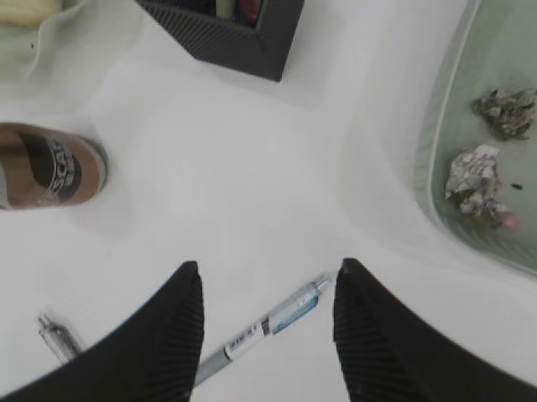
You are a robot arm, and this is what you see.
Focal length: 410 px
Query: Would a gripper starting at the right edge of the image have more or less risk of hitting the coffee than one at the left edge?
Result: less
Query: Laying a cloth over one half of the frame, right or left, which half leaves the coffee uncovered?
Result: right
